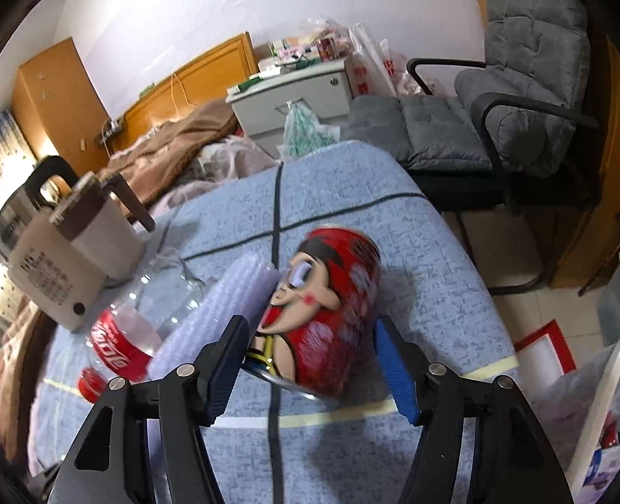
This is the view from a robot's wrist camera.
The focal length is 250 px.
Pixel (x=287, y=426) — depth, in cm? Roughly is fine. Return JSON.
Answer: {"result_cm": 11}
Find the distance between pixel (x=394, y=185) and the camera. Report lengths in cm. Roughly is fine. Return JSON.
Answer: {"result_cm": 22}
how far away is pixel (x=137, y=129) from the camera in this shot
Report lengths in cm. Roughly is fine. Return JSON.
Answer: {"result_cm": 124}
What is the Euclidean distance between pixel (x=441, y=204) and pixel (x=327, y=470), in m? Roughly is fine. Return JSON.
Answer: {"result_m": 0.41}
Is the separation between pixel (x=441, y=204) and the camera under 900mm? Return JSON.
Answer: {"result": true}
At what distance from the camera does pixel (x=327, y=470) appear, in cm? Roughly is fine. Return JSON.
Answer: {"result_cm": 9}
